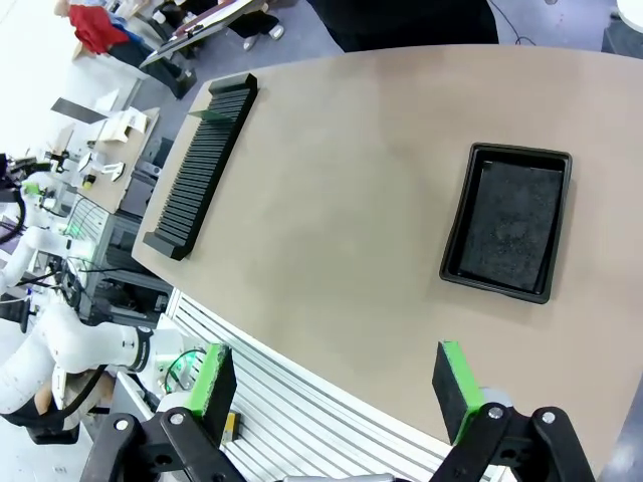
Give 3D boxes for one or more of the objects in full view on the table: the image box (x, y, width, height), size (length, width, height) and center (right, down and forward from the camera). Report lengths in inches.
1. black rectangular tray: [440, 144, 132, 160]; [7.4, 5.4, 1.1]; [9.2, -1.1, 16.0] in

